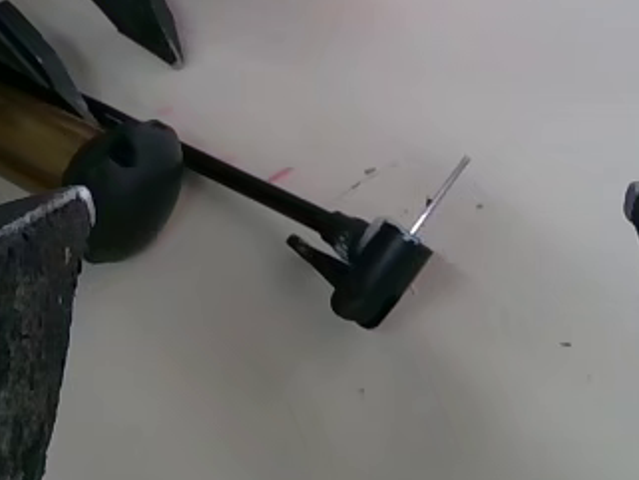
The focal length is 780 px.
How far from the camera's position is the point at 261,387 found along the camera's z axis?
0.214 m

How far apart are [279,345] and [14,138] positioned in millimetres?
104

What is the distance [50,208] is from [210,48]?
225 mm

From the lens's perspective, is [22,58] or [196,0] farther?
[196,0]

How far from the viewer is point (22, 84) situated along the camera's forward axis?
25.3 centimetres

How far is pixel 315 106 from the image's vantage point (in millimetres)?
282

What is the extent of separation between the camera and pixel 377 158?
10.49 inches

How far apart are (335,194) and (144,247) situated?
0.064 metres

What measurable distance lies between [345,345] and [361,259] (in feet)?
0.079

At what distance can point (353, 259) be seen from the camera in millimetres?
225

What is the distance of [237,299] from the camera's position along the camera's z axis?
0.757 ft

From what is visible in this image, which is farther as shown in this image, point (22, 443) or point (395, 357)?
point (395, 357)

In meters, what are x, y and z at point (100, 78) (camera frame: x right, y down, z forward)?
(-0.083, -0.061, 0.287)

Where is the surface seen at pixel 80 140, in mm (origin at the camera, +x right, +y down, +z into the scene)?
(-72, -30, 230)

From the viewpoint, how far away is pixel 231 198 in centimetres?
25.5

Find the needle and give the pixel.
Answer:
[444, 190]

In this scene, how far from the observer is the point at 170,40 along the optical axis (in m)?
0.292
